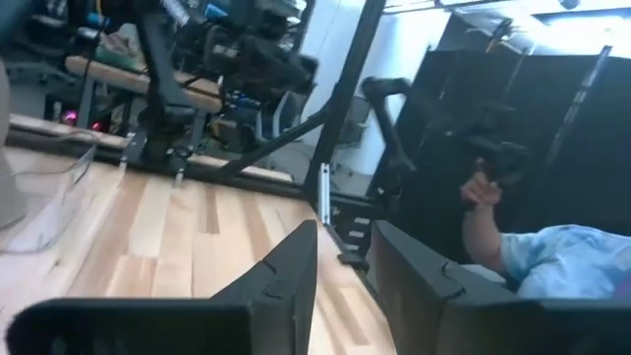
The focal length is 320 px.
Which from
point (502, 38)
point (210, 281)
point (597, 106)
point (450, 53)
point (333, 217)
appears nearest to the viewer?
point (210, 281)

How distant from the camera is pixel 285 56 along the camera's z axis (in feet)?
1.578

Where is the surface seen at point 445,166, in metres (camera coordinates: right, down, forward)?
(1.008, -0.113, 2.516)

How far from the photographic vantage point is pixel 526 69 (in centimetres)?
200.7

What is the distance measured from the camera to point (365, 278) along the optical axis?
1.828ft

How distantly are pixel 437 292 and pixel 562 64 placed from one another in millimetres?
2334

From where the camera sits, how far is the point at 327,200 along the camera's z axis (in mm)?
756

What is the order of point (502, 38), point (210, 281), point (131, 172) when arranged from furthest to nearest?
point (502, 38), point (131, 172), point (210, 281)

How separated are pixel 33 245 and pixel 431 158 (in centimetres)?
264.4

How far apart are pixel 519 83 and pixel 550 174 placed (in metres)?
0.646

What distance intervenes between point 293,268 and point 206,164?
2.454 feet

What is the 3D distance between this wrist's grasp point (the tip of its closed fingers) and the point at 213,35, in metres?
0.413

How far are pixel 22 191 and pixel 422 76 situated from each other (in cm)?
301.3

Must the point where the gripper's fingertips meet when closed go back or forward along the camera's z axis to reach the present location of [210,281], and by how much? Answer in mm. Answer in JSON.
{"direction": "forward", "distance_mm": 309}

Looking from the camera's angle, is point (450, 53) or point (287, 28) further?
point (450, 53)

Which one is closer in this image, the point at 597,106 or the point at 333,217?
the point at 333,217

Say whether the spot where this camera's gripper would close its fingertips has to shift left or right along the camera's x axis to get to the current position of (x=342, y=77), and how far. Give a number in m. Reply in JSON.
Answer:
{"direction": "right", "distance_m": 0.047}

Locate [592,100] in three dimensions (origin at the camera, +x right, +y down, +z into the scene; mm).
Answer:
(1431, -419, 1644)

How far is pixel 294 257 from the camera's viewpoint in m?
0.076

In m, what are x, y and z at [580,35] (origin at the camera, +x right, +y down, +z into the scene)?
(2.457, -1.351, 2.952)

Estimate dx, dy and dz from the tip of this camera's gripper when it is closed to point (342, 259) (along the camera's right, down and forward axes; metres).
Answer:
(0.036, 0.126, 0.475)

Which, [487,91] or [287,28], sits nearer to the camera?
[287,28]

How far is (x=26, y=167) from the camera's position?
0.525m

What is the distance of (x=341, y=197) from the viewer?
87.7cm

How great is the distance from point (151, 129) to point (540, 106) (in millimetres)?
2107

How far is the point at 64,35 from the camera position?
11.484 ft

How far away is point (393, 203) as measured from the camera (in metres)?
0.908
